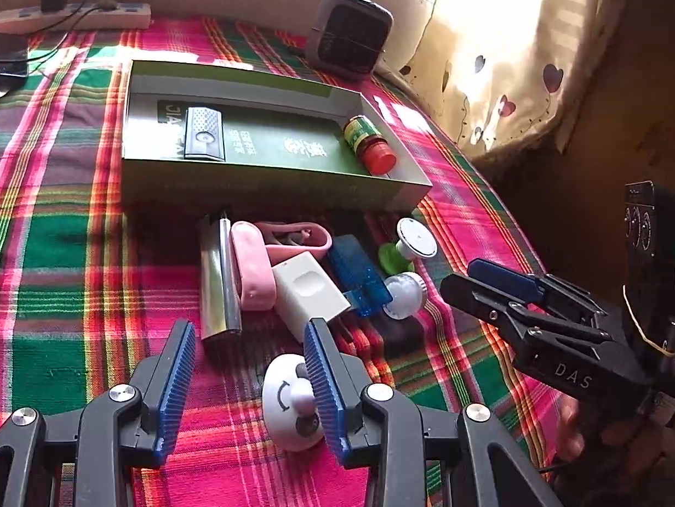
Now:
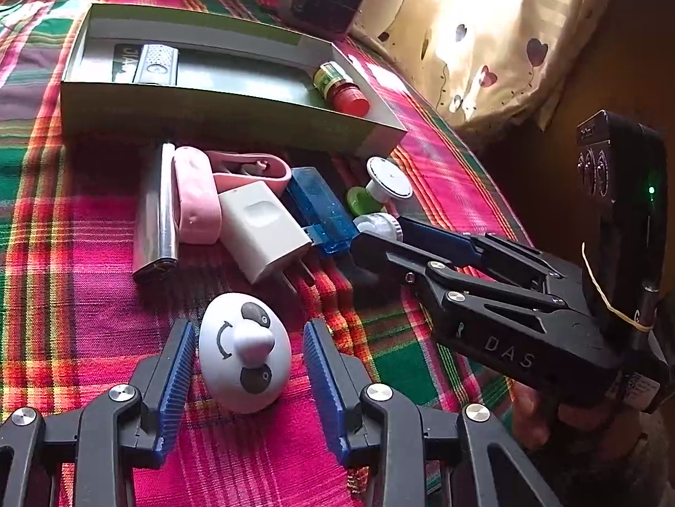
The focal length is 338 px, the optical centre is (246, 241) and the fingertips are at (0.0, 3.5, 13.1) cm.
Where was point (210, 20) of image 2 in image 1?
[247, 76]
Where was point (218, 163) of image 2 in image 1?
[268, 234]
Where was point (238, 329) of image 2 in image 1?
[294, 386]
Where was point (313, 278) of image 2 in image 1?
[351, 336]
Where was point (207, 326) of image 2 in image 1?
[269, 385]
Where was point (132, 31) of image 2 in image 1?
[173, 88]
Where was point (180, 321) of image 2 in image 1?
[241, 377]
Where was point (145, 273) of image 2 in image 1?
[213, 339]
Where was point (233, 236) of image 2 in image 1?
[285, 304]
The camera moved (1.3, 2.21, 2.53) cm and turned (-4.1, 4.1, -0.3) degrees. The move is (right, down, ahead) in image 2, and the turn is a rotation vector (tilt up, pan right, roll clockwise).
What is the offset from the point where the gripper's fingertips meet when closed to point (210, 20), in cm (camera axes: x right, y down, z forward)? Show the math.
In image 1: (247, 76)
Lens distortion: too large to triangulate
Depth ≈ 25.7 cm
Right of the camera ≈ -3.3 cm
Down from the camera ≈ -19.9 cm
Offset = (right, down, depth) − fingertips = (-3.3, -19.9, 25.7) − (0.0, 3.5, 13.1) = (-3.3, -23.4, 12.6) cm
Would closing now pinch that exact spot? no
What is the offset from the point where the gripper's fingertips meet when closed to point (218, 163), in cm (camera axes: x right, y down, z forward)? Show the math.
In image 1: (268, 234)
Lens distortion: small
Without the rotation = (268, 234) rotated by (4.1, -4.1, 0.3) degrees = (244, 210)
Parallax in y = 210 − 163 = 47 px
Pixels from centre = 210 − 241 = -31 px
Depth = (focal length × move down − pixels from centre × move ahead) ÷ parallax = (338 × 2.21 − (-31) × 2.53) ÷ 47 = (746.98 − (-78.43)) ÷ 47 = 825.41 ÷ 47 = 17.6 cm
Right of the camera = (x − centre x) × depth ÷ focal length = (218 − 246) × 17.6 ÷ 338 = -1.5 cm
Down from the camera = (y − centre y) × depth ÷ focal length = (163 − 241) × 17.6 ÷ 338 = -4.1 cm
Offset = (right, down, depth) − fingertips = (-1.5, -4.1, 17.6) − (0.0, 3.5, 13.1) = (-1.5, -7.6, 4.5) cm
Would closing now pinch that exact spot? no
